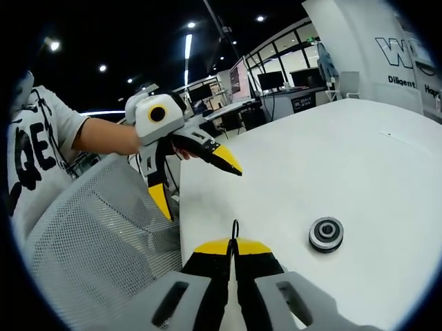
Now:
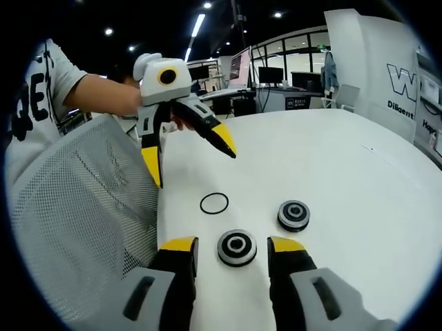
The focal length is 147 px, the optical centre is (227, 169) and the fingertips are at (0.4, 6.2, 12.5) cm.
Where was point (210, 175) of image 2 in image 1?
[226, 199]
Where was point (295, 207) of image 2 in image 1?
[327, 226]
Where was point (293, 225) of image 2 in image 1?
[327, 247]
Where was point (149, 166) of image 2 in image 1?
[158, 204]
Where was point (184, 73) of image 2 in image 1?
[173, 107]
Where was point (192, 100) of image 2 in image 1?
[188, 129]
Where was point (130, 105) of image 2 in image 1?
[132, 145]
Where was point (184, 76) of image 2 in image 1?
[173, 110]
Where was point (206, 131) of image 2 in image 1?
[208, 156]
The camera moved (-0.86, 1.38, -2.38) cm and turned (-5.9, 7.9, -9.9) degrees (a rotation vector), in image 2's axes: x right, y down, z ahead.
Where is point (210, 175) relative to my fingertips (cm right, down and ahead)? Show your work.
Same point in image 1: (226, 199)
Lens distortion: small
With the camera's turn undone = (226, 199) rotated by (5.9, -7.9, 9.9) degrees = (202, 181)
Shift in x = 202 − 210 = -8 px, too small to triangulate
Depth ≈ 28.0 cm
Right of the camera = (x − centre x) × depth / focal length = (210 − 227) × 28.0 / 147 = -3.2 cm
Down from the camera = (y − centre y) × depth / focal length = (175 − 169) × 28.0 / 147 = 1.1 cm
From the fingertips = (right, down, depth) − fingertips = (-3.2, 1.1, 28.0) − (0.4, 6.2, 12.5) = (-3.6, -5.1, 15.5) cm
Between the fingers? no
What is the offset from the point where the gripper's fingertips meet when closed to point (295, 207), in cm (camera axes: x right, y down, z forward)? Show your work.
Same point in image 1: (327, 226)
Lens distortion: too large to triangulate
Depth ≈ 16.7 cm
Right of the camera ≈ 8.7 cm
Down from the camera ≈ 4.8 cm
From the fingertips = (right, down, depth) − fingertips = (8.7, 4.8, 16.7) − (0.4, 6.2, 12.5) = (8.3, -1.4, 4.2) cm
Between the fingers? no
